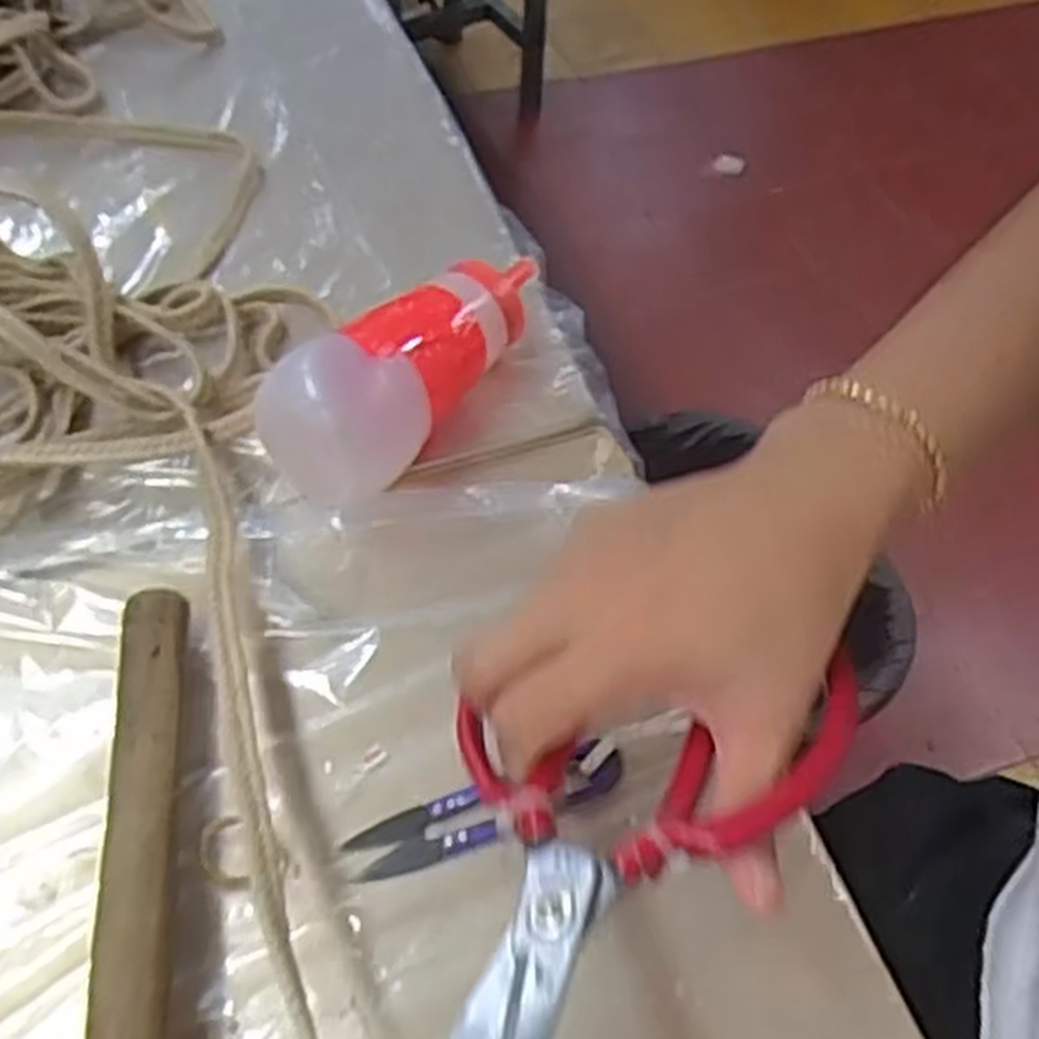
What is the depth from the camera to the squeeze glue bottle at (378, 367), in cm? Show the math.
Edge pixels: (254, 419), (536, 273)
Real span across the view ≈ 14.0 cm
Span in pixels = √((536 − 254)² + (419 − 273)²) = 318 px
Focal length ≈ 1090 px
Depth = focal length × real span / span in pixels = 1090 × 14.0 / 318 = 48.0 cm
